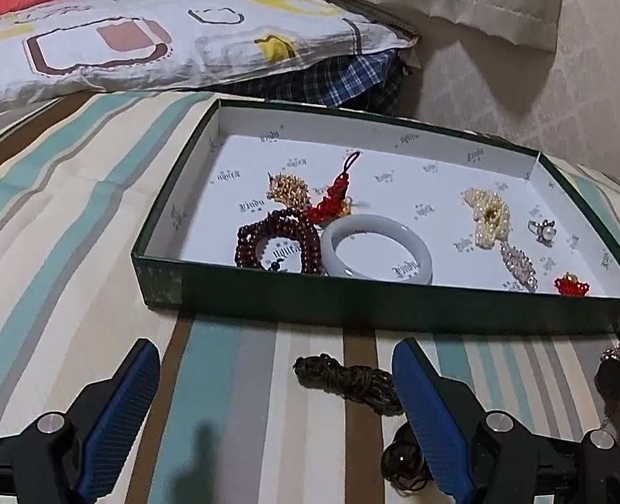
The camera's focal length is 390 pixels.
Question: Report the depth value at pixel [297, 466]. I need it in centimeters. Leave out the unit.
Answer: 13.3

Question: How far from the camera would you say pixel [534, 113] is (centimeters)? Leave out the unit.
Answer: 78.1

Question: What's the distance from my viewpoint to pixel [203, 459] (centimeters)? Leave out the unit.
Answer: 12.9

